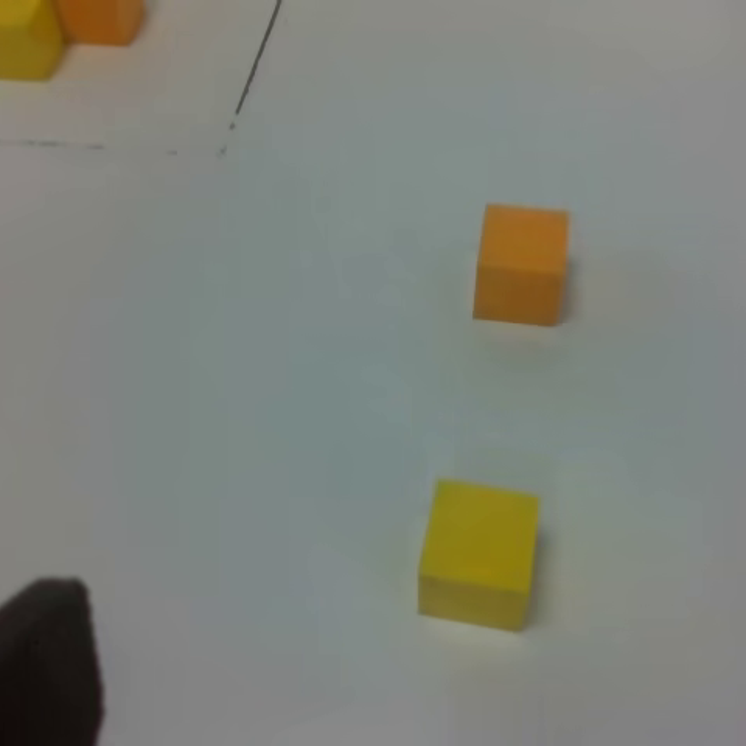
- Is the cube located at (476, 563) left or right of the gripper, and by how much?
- right 3.4 centimetres
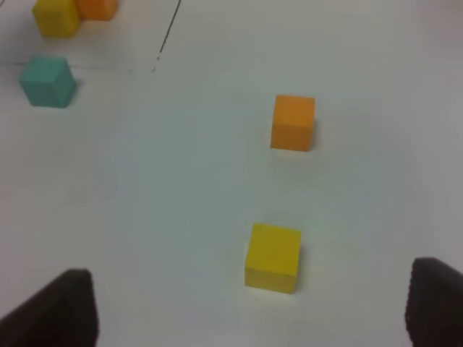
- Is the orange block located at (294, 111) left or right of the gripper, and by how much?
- right 7.0 centimetres
